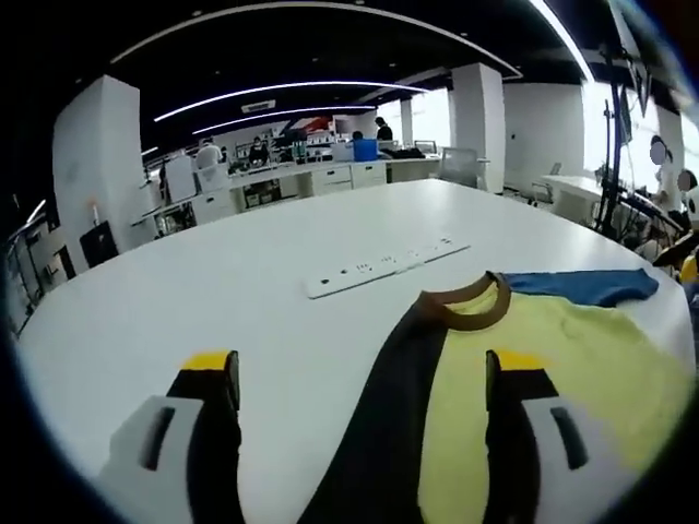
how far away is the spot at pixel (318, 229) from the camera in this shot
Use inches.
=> 20.1 in.
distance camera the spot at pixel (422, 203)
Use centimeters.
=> 65.0 cm, roughly.
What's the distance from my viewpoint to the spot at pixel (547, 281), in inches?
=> Roughly 10.1 in from the viewpoint.
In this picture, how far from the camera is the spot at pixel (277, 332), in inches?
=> Estimated at 9.4 in.
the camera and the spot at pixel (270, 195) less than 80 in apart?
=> no
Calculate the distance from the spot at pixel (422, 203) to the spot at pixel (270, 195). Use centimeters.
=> Close to 399.0 cm.
